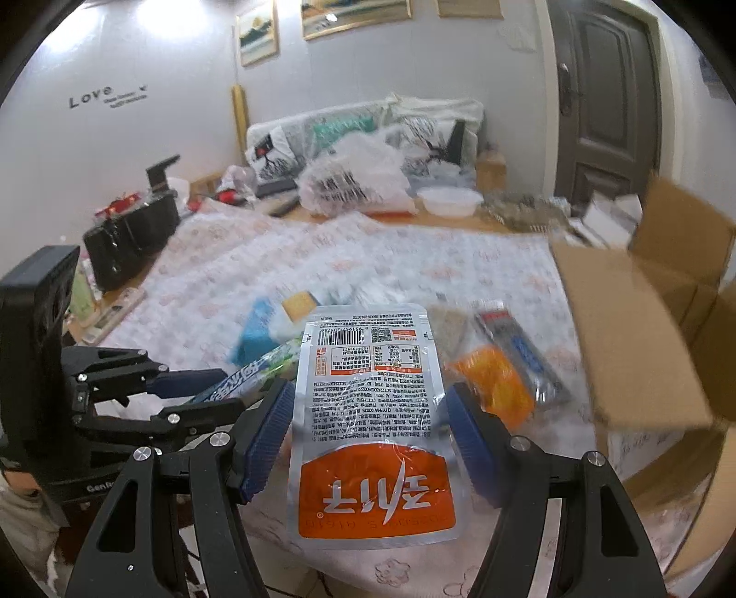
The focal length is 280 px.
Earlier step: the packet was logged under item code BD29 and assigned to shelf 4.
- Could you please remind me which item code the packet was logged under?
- Item code BD29.
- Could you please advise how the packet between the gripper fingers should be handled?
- Please hold it firmly enough that it doesn't slip, but gently enough that the packaging isn't crushed or burst.
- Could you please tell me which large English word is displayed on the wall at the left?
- The large word on the left wall is "Love".
- Are the camera and the silver-and-orange pouch located at 370,423 more than 60 mm apart?
- Yes.
- Give me the depth of the point located at 134,230. Tell me briefly.
- About 462 mm.
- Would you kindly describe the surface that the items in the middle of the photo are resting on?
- They are resting on a table covered with a pale, patterned cloth.
